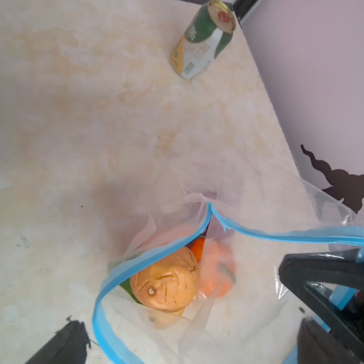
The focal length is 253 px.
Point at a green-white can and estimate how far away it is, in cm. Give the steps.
Pixel: (204, 39)
Opposite edges: (186, 29), (221, 51)
Size in the image = sqrt((221 - 186)^2 + (51 - 29)^2) = 41 px
Real size ≈ 6.4 cm
Distance = focal length * real size / size in the image = 253 * 6.4 / 41 = 39.5 cm
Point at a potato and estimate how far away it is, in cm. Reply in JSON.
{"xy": [163, 286], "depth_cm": 25.8}
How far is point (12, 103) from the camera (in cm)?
30.7
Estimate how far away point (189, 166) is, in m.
0.428
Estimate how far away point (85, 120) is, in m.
0.351
